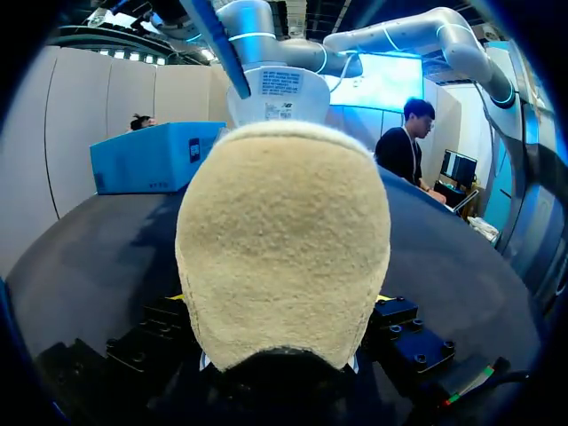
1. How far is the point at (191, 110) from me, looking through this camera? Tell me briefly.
The point at (191, 110) is at a depth of 205.7 cm.
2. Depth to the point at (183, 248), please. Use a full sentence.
From the viewpoint of this photo, the point at (183, 248) is 4.9 cm away.
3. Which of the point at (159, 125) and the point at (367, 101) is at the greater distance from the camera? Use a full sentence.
From the camera's viewpoint, the farther of the point at (159, 125) and the point at (367, 101) is the point at (367, 101).
